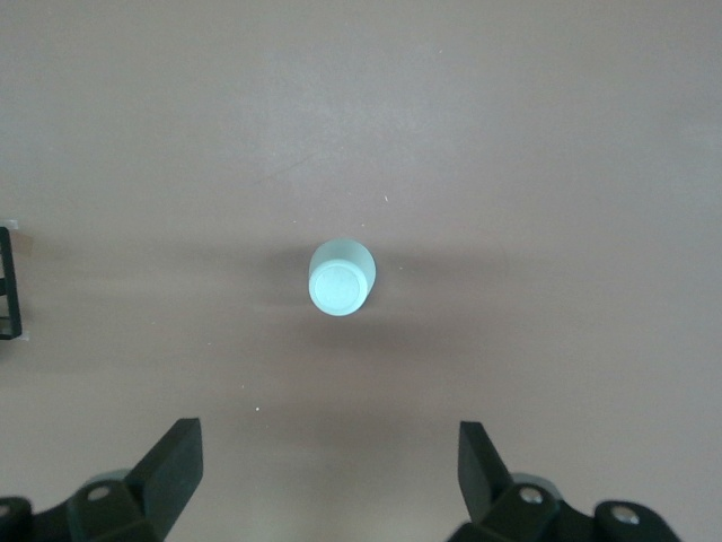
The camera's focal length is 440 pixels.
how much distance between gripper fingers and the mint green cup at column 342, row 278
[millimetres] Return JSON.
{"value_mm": 258}

